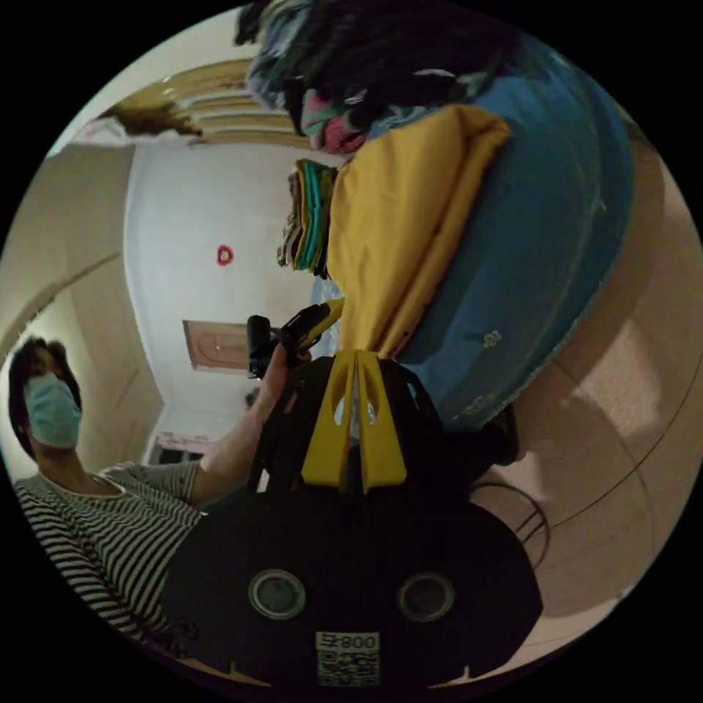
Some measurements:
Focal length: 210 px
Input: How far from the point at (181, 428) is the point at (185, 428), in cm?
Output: Looks like 10.0 centimeters.
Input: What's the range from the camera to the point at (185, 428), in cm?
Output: Approximately 369.9 centimeters.
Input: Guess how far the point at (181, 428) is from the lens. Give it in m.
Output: Close to 3.661 meters.
